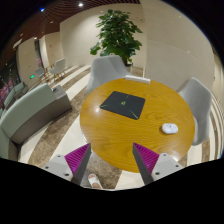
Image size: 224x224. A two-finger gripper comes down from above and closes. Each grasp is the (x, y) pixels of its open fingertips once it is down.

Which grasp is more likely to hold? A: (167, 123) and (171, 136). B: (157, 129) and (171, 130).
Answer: A

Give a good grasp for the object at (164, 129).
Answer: [[163, 122], [166, 137]]

